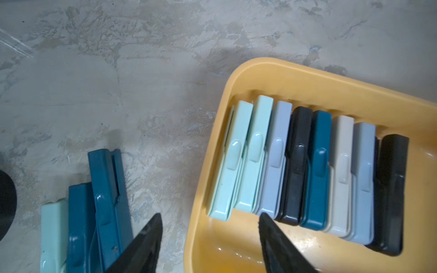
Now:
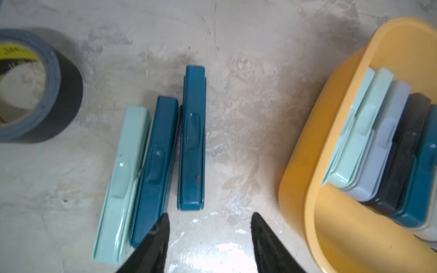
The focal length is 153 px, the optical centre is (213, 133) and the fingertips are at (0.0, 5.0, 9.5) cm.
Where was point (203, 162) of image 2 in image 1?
[117, 233]
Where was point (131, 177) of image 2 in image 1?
[56, 267]
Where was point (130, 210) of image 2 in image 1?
out of view
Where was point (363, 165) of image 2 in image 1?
[261, 188]
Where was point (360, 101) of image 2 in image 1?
[245, 132]
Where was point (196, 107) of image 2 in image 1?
[102, 186]
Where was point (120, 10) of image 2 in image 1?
[36, 111]
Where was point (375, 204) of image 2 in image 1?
[282, 219]
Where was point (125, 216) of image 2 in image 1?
out of view
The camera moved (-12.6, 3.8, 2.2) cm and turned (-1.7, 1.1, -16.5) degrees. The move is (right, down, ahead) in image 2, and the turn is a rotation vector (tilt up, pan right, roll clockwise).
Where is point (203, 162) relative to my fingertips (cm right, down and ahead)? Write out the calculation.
Same point in image 1: (117, 233)
Lens distortion: small
Corrected for the turn = (117, 233) rotated by (1.7, -1.1, 16.5) degrees = (91, 197)
Disparity in x = 91 - 203 = -112 px
Pixels from centre = 91 - 213 = -122 px
Depth = (focal length * move right - pixels from centre * move ahead) / disparity = (153 * (-12.6) - (-122) * 2.2) / (-112) = (-1927.8 - (-268.4)) / (-112) = -1659.4 / (-112) = 14.8 cm
Right of the camera ~ -1.0 cm
Down from the camera ~ 2.6 cm
From the fingertips = (right, down, depth) - fingertips = (-1.0, 2.6, 14.8) - (0.0, 5.0, 9.5) = (-1.0, -2.4, 5.3) cm
Between the fingers? no
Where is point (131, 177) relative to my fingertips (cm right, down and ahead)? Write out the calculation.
Same point in image 1: (56, 267)
Lens distortion: small
Corrected for the turn = (56, 267) rotated by (1.7, -1.1, 16.5) degrees = (22, 212)
Disparity in x = 22 - 131 = -109 px
Pixels from centre = 22 - 213 = -191 px
Depth = (focal length * move right - pixels from centre * move ahead) / disparity = (153 * (-12.6) - (-191) * 2.2) / (-109) = (-1927.8 - (-420.2)) / (-109) = -1507.6 / (-109) = 13.8 cm
Right of the camera ~ -7.4 cm
Down from the camera ~ 3.8 cm
From the fingertips = (right, down, depth) - fingertips = (-7.4, 3.8, 13.8) - (0.0, 5.0, 9.5) = (-7.4, -1.2, 4.3) cm
Between the fingers? no
